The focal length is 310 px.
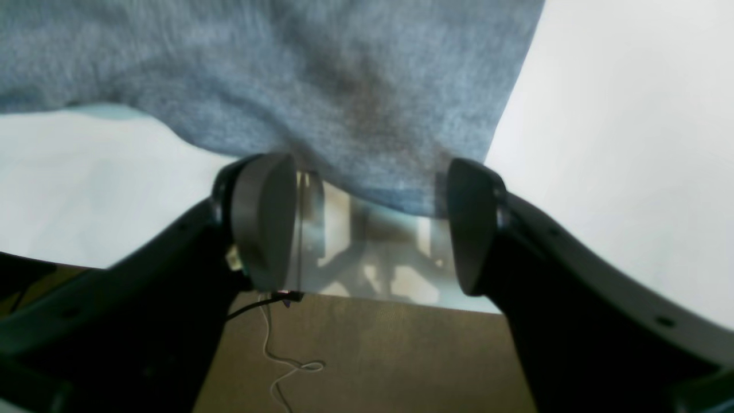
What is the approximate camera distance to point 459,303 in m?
0.179

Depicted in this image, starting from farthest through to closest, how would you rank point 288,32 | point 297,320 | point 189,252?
point 297,320 > point 288,32 > point 189,252

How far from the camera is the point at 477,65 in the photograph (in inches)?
5.64

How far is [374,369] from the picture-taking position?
1.082 metres

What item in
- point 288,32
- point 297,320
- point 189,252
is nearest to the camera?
point 189,252

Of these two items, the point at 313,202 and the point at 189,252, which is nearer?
the point at 189,252

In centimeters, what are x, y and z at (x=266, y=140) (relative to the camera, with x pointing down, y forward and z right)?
(-2.8, 13.2, -4.2)

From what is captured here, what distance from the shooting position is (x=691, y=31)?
138 millimetres

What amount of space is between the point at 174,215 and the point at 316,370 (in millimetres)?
1079

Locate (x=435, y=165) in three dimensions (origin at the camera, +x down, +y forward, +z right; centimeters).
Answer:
(-1.9, 14.1, 3.0)

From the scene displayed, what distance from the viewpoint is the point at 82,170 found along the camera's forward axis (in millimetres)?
165

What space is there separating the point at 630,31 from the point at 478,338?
105.6 centimetres

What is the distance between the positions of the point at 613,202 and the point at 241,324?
3.611ft

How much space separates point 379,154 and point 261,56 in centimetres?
6.5

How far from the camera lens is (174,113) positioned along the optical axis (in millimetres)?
133

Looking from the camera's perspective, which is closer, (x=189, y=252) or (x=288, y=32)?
(x=189, y=252)

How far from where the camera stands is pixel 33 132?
0.160 m

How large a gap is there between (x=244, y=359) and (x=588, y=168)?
47.21 inches

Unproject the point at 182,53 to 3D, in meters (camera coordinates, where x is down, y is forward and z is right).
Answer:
(-0.066, 0.135, -0.080)

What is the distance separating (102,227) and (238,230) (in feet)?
0.491

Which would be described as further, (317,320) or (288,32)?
(317,320)

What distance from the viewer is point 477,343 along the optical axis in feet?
3.395

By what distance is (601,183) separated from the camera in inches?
6.26
